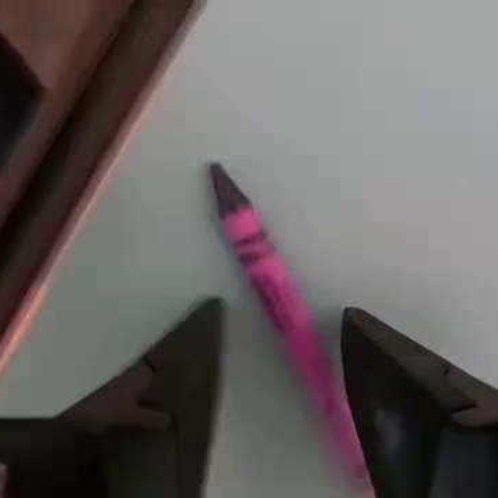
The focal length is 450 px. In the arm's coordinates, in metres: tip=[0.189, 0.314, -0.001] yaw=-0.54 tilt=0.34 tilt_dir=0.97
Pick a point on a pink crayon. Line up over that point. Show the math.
Pink crayon: at (257, 263)
Where the gripper would land: (275, 327)
Gap right in the picture ≈ -0.004 m
Gap up in the picture ≈ 0.015 m
Picture right, in the arm's axes = (cos(yaw), sin(yaw)) = (cos(-0.54), sin(-0.54)) = (0.858, -0.514)
Picture up, in the arm's axes = (-sin(yaw), cos(yaw)) = (0.514, 0.858)
Move = gap right × picture right + gap up × picture up = -0.004 × (0.858, -0.514) + 0.015 × (0.514, 0.858) = (0.004, 0.015) m
Goal = tip + move = (0.189, 0.314) + (0.004, 0.015) = (0.193, 0.329) m
Distance to move = √(0.004² + 0.015²) = 0.016 m
Lined up to begin with (within 0.02 m)? 0.016 < 0.02, so yes
